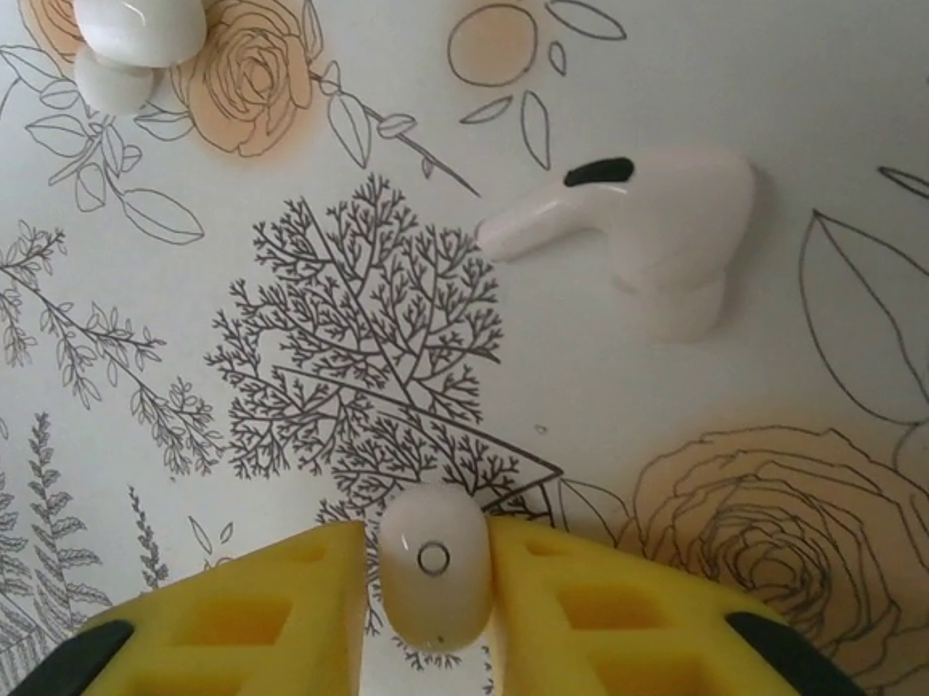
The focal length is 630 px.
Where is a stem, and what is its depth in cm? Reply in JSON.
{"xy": [409, 142], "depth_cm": 9.2}
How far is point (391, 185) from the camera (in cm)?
9.4
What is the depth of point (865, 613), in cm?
7.5
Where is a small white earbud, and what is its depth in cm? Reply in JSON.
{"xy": [434, 536], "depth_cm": 8.5}
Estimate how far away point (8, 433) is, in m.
0.14
